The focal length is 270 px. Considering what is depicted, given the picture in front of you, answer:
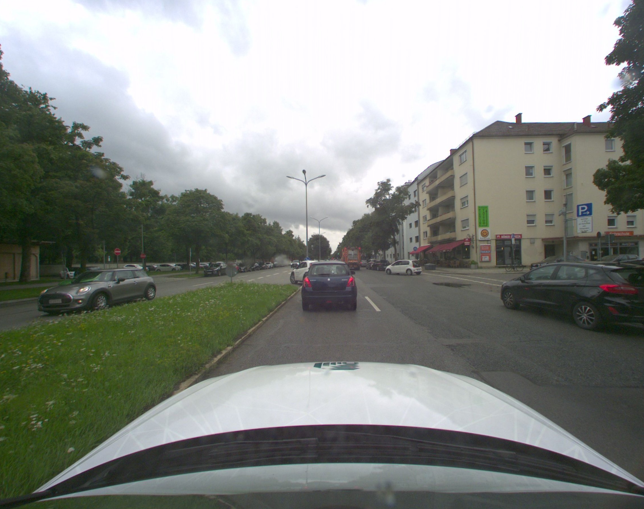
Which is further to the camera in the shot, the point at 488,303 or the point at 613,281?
the point at 488,303

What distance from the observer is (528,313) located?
7.33m

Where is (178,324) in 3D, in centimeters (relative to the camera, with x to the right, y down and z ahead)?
(-283, 138, 554)

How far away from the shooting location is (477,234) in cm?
3025

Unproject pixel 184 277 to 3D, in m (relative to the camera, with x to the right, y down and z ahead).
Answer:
(-15.35, 2.63, 31.31)

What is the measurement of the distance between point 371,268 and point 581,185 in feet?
83.4

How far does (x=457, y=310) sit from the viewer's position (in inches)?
309

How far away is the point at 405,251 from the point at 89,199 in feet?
174

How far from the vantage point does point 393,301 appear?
9.79 metres

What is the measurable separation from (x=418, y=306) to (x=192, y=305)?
6992 mm

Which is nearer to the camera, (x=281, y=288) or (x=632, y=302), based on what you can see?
(x=632, y=302)

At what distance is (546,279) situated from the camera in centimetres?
684

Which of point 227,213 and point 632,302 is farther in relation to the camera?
point 227,213

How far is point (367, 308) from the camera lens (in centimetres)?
833

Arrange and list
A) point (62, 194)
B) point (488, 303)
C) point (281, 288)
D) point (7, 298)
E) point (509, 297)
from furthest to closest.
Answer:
point (62, 194) > point (7, 298) > point (281, 288) > point (488, 303) > point (509, 297)

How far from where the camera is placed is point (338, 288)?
7.94 metres

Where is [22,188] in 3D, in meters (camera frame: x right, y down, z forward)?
(-14.10, -3.04, 13.54)

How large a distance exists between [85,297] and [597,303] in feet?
45.8

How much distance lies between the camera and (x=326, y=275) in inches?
318

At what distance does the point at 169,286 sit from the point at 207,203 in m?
16.5

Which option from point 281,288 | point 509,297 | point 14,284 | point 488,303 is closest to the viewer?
point 509,297

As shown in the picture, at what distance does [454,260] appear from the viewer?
3520 cm

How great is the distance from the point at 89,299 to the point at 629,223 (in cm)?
4501
